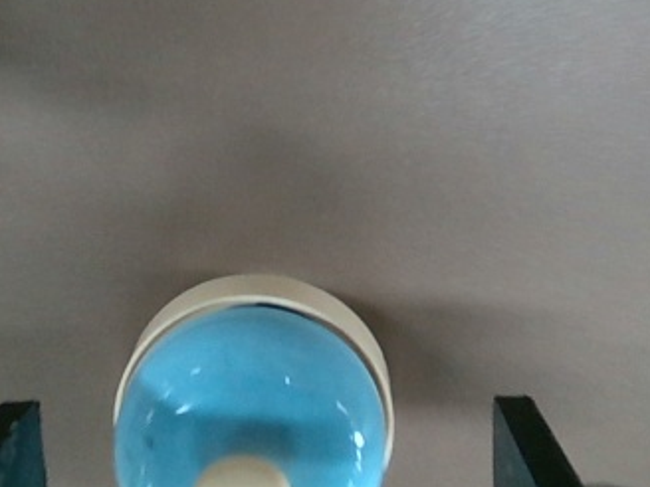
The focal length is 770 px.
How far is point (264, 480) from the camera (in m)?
0.143
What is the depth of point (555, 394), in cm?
18.5
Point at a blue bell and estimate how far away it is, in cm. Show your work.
Position in the image: (252, 426)
Endpoints: (113, 429), (393, 429)
Apparent size = 393 − 113 = 280 px
Real size ≈ 5.6 cm
Distance from the camera = focal length × real size / apparent size = 770 × 5.6 / 280 = 15.4 cm
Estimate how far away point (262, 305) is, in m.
0.165
